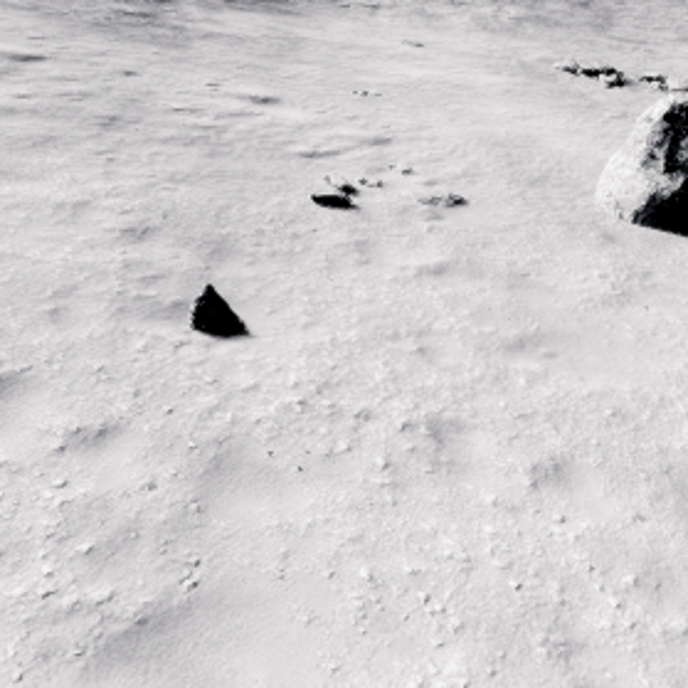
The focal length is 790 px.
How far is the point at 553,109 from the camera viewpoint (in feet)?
76.6

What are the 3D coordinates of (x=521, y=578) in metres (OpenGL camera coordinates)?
(1.33, -1.70, -6.76)

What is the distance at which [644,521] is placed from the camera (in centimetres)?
752

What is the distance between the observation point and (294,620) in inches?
238

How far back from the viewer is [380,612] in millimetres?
6240

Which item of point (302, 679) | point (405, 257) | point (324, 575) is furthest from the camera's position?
point (405, 257)

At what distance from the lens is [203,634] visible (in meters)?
5.82

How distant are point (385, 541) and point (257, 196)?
720 centimetres

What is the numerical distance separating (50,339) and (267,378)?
90.6 inches

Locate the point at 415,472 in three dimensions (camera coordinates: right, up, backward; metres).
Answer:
(0.61, -1.07, -7.62)

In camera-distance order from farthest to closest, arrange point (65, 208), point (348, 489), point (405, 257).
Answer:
point (405, 257), point (65, 208), point (348, 489)

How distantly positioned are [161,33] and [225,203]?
1196 cm

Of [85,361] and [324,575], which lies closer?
[324,575]

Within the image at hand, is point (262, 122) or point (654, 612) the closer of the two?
point (654, 612)

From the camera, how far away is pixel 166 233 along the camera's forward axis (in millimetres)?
10817

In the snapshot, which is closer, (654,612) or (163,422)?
(654,612)

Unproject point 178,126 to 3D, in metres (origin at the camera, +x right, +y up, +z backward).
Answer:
(-3.29, 4.32, -14.91)

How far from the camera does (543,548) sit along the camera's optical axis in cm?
706

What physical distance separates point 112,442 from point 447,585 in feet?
9.90

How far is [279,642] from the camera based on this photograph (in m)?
5.88

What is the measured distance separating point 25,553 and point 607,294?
333 inches

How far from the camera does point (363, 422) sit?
26.6ft

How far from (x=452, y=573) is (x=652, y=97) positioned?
2700 centimetres
